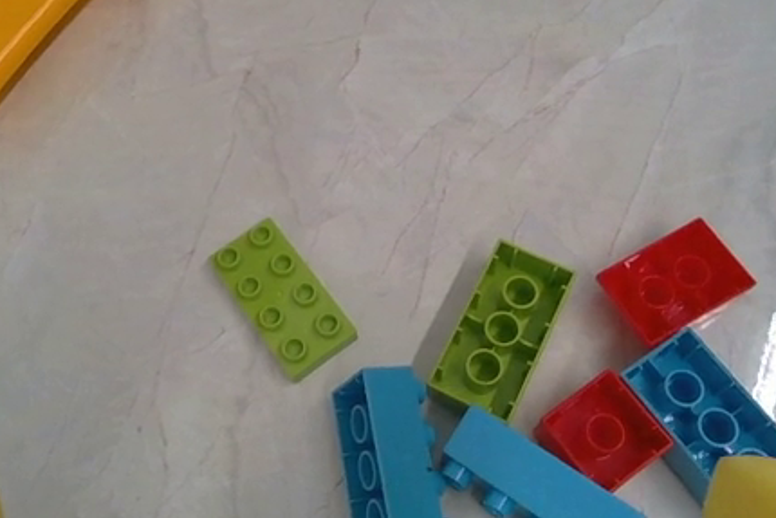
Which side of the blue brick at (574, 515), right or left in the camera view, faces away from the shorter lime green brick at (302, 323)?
Right.
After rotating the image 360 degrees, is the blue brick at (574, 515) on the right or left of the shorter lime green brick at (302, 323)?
Right.
